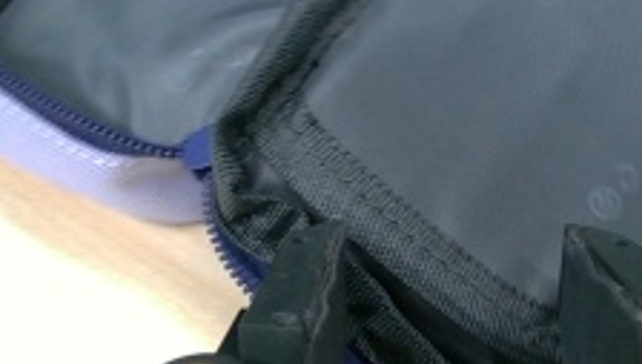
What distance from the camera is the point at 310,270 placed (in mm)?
84

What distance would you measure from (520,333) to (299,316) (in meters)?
0.048

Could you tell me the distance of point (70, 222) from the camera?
168mm

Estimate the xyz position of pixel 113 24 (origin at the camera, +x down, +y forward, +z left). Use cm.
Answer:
(-4.6, 19.6, 6.0)

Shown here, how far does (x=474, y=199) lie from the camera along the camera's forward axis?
0.126 m

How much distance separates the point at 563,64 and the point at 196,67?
9.8 centimetres

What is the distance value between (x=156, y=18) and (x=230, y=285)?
0.088m

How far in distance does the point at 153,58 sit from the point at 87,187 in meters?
0.043

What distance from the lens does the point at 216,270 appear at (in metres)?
0.151

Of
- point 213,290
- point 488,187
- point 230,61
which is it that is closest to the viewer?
point 488,187

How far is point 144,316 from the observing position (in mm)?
150

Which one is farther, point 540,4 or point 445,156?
point 540,4

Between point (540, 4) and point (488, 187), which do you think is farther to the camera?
point (540, 4)

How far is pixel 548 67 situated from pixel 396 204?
0.058 m

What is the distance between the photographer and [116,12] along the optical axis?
197 millimetres

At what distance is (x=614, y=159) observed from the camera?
0.436 feet

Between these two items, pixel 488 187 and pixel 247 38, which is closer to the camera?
pixel 488 187

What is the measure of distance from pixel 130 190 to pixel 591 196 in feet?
0.350

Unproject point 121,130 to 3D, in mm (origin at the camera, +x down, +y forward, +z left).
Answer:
(-13, 177, 53)

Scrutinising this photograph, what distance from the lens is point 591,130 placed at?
5.44 inches

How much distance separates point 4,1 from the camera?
0.213m

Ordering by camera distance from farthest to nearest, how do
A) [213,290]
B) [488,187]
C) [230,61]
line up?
1. [230,61]
2. [213,290]
3. [488,187]

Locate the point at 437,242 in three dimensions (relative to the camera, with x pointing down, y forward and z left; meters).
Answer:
(0.011, 0.116, -0.022)
